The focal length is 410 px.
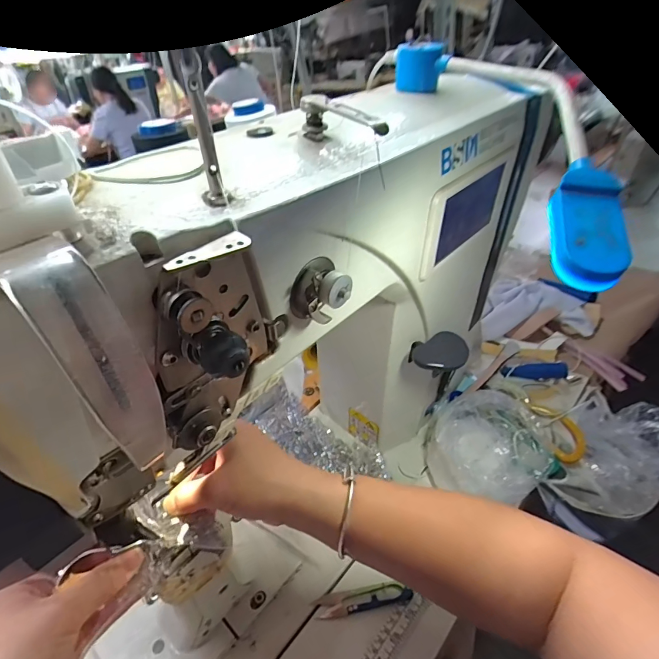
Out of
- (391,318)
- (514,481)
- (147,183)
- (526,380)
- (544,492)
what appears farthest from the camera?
(526,380)

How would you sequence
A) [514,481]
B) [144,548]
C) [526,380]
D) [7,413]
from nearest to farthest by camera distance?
[7,413] < [144,548] < [514,481] < [526,380]

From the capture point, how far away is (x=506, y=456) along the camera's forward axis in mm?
504

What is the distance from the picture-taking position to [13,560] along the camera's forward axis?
18.1 cm

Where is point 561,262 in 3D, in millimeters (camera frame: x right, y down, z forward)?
(100, -29, 176)

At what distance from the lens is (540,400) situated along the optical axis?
2.010 ft

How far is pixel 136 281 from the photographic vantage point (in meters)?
0.17

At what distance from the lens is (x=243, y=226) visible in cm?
19.7

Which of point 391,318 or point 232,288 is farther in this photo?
point 391,318

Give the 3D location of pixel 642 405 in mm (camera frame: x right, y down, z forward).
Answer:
(397, 97, 518)

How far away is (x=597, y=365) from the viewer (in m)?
0.67

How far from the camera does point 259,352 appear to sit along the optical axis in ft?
0.80

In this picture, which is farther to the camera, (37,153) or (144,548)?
(144,548)

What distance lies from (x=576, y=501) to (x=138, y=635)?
1.674 feet

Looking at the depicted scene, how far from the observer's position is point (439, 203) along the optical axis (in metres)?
0.31

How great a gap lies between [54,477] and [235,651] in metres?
0.33

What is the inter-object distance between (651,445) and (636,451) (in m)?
0.02

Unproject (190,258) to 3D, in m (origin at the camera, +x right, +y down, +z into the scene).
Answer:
(-0.059, -0.030, 0.173)

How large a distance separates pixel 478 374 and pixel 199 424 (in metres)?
0.52

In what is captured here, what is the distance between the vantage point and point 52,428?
0.17m

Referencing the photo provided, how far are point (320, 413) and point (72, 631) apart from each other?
0.40m

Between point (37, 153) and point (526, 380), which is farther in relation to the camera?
point (526, 380)

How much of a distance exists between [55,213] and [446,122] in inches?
10.31
